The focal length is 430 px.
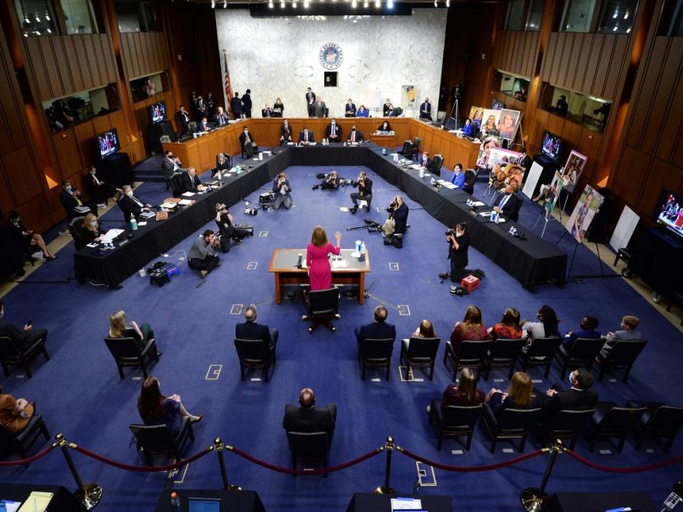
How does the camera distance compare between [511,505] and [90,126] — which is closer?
[511,505]

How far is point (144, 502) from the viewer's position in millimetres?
4844

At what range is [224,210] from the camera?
10.5m

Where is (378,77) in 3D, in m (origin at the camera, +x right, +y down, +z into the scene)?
(1.76, -8.60, 20.91)

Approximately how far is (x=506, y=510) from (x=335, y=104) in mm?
19767

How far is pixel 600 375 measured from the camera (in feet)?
22.0

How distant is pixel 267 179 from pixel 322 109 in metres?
5.36

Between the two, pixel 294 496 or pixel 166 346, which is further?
pixel 166 346

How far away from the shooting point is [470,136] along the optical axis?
15793 millimetres

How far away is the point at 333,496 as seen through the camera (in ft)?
16.2

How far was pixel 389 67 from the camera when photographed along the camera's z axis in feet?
68.0

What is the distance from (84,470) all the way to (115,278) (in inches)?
176

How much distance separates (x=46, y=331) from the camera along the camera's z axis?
6.79m

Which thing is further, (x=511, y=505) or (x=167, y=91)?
(x=167, y=91)

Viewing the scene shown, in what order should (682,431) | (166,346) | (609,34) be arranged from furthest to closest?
1. (609,34)
2. (166,346)
3. (682,431)

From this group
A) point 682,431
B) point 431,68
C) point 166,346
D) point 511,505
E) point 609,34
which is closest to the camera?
point 511,505

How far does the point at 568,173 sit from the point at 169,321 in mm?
10845

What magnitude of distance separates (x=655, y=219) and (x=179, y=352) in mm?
9839

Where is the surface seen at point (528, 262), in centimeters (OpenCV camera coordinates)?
(373, 12, 877)

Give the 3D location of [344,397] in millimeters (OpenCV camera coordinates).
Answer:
(44, 2053, 6307)

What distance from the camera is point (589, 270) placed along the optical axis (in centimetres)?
984

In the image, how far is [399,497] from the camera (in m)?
4.18

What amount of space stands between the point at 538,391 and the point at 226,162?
37.4 ft
